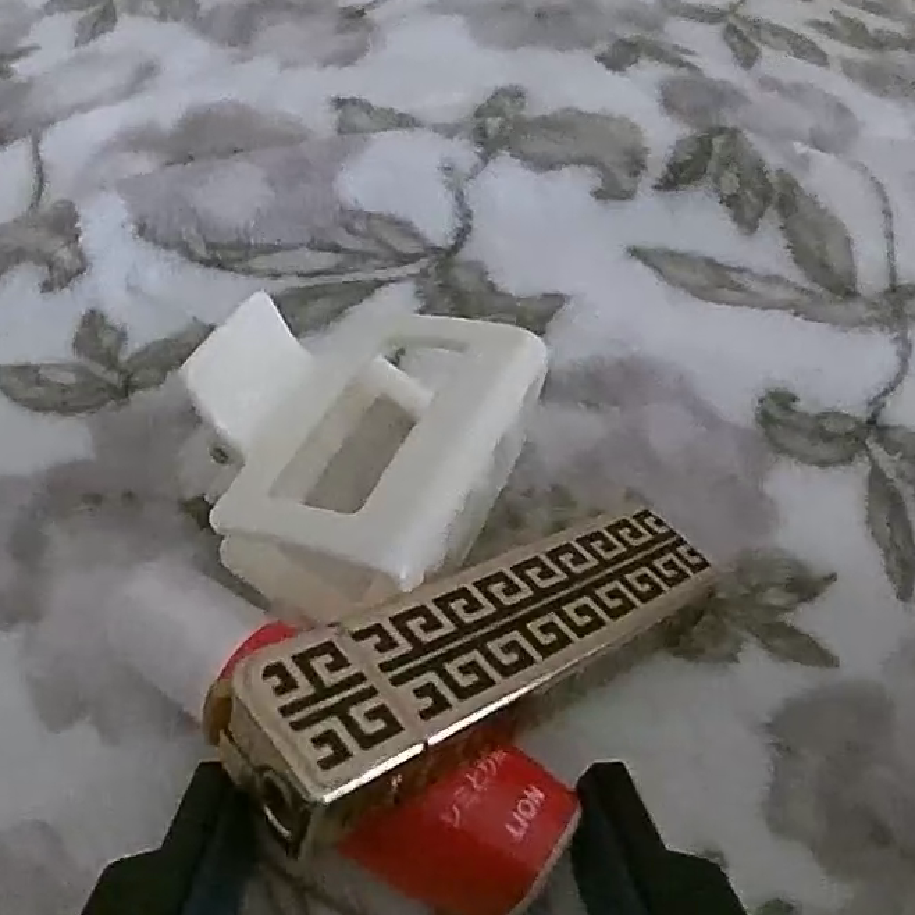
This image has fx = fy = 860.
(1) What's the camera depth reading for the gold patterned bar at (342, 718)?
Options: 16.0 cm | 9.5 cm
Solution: 9.5 cm
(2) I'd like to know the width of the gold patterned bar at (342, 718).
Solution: 2.2 cm
